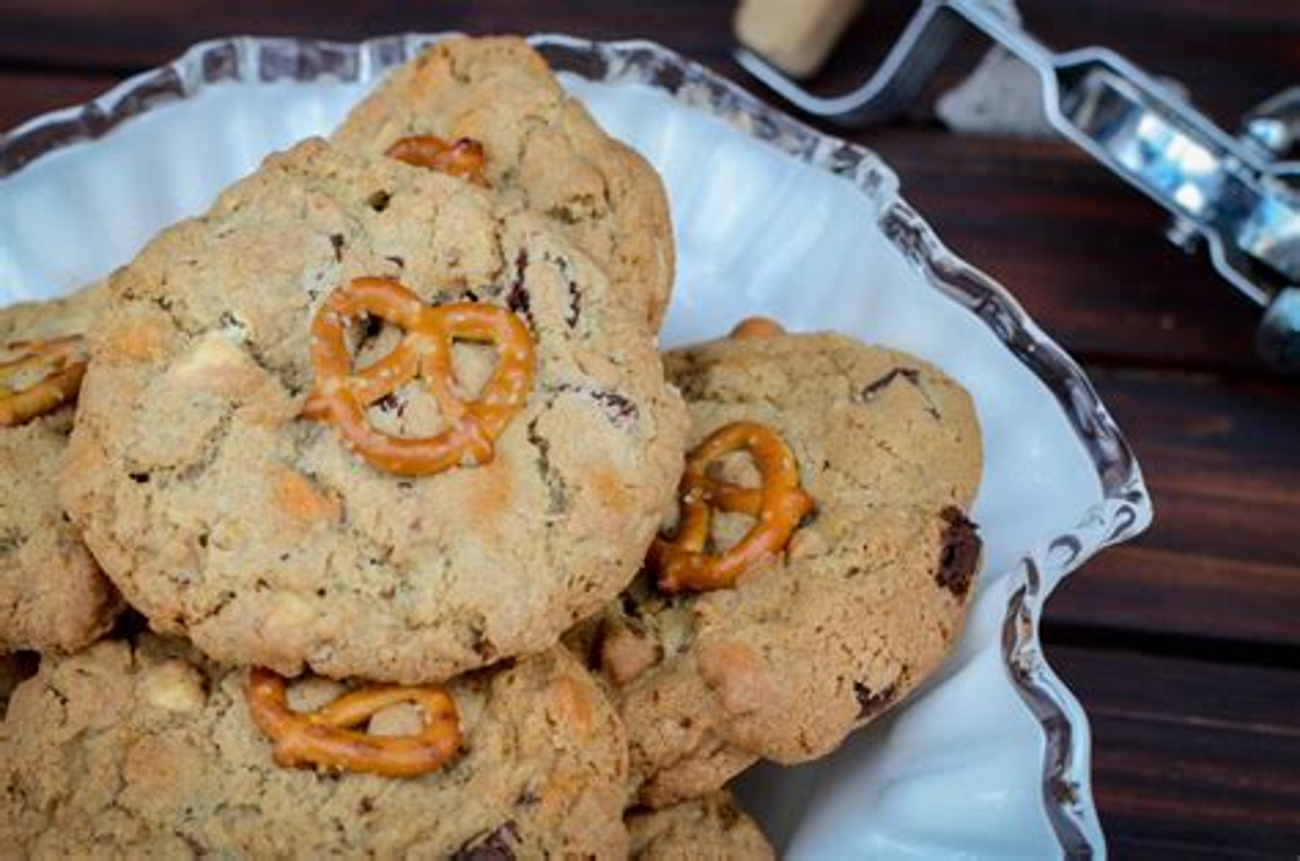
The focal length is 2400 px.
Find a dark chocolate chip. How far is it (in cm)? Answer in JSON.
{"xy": [958, 552], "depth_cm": 36.3}
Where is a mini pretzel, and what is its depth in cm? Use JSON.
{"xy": [412, 363], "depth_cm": 33.9}
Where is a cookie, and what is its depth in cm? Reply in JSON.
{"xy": [308, 492], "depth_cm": 33.5}
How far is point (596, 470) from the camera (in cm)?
34.1
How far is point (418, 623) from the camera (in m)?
0.330
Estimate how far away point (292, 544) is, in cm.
33.2
